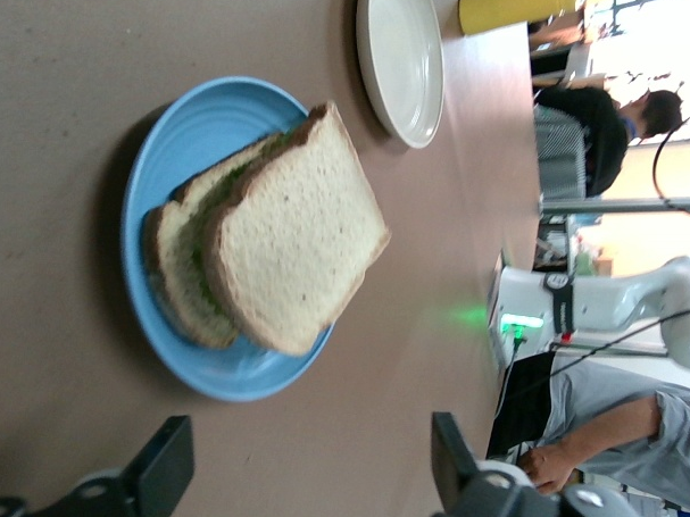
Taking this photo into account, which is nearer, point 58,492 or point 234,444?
point 58,492

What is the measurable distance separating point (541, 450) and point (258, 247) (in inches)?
41.56

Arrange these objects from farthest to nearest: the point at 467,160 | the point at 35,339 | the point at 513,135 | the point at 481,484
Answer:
the point at 513,135
the point at 467,160
the point at 35,339
the point at 481,484

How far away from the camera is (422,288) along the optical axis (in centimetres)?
59.9

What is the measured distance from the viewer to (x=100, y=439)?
22.1 cm

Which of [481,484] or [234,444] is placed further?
[234,444]

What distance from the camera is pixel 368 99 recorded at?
462 millimetres

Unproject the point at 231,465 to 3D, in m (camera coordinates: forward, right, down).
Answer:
(0.299, -0.078, 0.142)

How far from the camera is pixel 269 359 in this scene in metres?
0.310

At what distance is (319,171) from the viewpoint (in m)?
0.295

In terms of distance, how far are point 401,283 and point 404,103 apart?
8.46 inches

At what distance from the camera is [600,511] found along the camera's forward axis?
93 mm

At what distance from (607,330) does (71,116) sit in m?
0.976

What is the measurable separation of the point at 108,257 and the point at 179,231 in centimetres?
3.8

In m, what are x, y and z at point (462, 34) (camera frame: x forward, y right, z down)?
(0.748, 0.199, -0.381)

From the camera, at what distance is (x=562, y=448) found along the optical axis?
1.036 metres

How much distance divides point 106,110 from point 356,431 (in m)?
0.361

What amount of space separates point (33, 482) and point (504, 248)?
1022 mm

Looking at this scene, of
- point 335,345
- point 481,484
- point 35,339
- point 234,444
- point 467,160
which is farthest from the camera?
point 467,160

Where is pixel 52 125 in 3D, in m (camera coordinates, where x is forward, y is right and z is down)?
(0.200, -0.135, -0.061)

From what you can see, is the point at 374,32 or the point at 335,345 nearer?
the point at 335,345

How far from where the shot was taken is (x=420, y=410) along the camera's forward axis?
0.596 metres

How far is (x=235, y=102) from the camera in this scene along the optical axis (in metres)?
0.281
